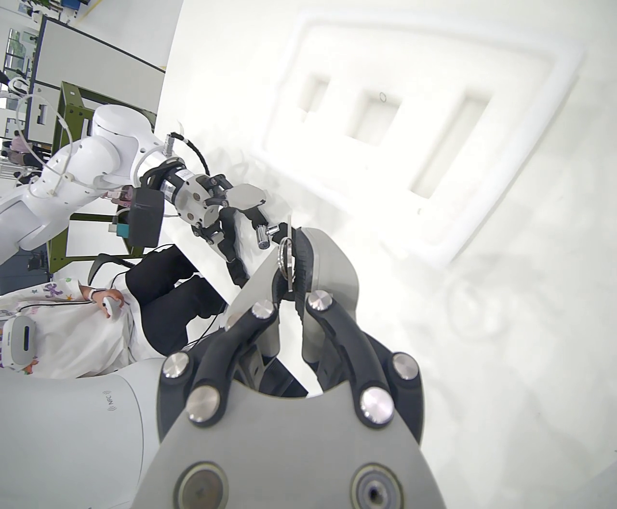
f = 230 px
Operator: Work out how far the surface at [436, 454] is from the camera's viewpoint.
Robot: 251 millimetres
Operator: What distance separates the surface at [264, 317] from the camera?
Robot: 82 millimetres
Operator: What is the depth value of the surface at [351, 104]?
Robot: 262 millimetres
